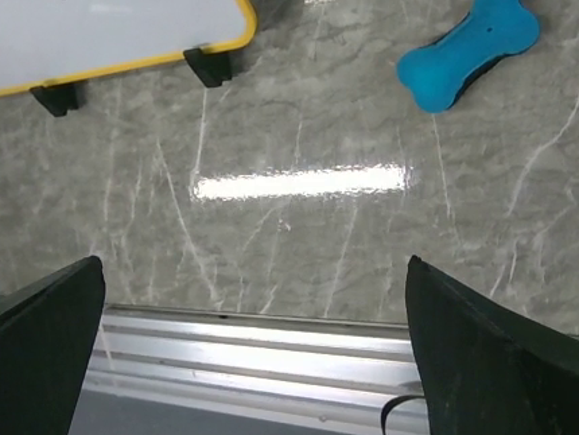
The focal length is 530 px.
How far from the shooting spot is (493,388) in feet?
0.298

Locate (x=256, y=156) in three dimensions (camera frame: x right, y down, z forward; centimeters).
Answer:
(-2.4, -4.4, 37.8)

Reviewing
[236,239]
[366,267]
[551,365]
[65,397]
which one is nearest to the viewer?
[551,365]

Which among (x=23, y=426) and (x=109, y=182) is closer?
(x=23, y=426)

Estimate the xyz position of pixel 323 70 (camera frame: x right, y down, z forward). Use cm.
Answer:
(2.2, -9.4, 33.8)

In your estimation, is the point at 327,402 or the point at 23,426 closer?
the point at 23,426

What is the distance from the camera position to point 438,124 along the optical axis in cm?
32.2

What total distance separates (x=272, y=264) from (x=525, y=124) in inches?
7.84

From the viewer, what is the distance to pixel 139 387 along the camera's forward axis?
20.03 inches

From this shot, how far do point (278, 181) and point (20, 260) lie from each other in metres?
0.309

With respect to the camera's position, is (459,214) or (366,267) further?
(366,267)

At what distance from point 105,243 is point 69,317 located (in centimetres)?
36.1

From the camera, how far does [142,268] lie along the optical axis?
45.9 centimetres

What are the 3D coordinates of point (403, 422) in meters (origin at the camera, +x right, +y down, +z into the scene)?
(0.085, 0.153, 0.400)

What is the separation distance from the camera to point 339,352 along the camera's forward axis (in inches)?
15.90

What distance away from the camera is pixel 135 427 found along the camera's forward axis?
53.7 cm

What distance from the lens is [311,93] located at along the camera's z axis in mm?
347

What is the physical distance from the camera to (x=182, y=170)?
408 millimetres

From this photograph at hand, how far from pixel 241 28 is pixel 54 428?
10.09 inches

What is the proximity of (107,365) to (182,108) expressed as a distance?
11.03 inches

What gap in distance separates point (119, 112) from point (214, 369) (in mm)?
233

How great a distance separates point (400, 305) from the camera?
37.3 centimetres

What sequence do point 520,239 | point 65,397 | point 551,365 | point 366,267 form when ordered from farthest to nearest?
point 366,267, point 520,239, point 65,397, point 551,365
